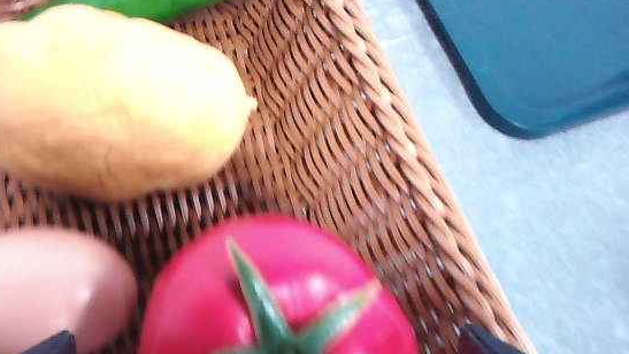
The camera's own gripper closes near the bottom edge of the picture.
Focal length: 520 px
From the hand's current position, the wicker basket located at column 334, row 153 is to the right.
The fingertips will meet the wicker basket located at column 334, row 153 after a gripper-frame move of 2.4 cm to the right, 2.4 cm up and 9.0 cm forward.
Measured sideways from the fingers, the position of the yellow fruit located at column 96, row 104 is 5.5 cm to the left.
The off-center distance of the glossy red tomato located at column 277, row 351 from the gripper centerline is 0.1 cm to the right.
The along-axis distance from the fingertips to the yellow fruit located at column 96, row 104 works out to 6.1 cm.
